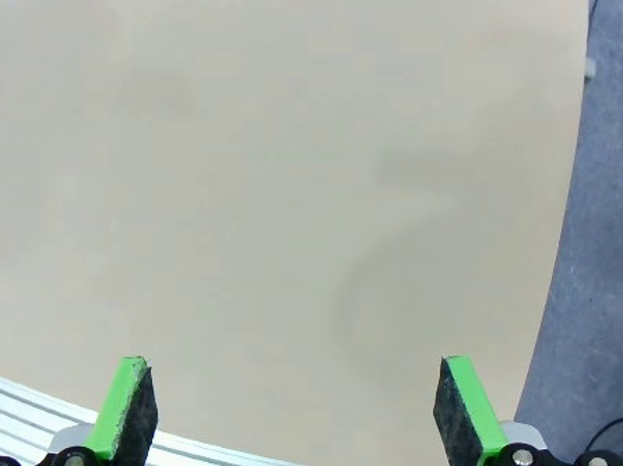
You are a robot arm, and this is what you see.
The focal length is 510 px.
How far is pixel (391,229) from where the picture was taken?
16.8 inches
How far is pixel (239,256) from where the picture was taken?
16.8 inches
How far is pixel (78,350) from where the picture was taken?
16.7 inches
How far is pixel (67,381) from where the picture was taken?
16.7 inches
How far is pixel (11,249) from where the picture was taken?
16.6 inches
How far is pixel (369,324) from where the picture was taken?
16.8 inches
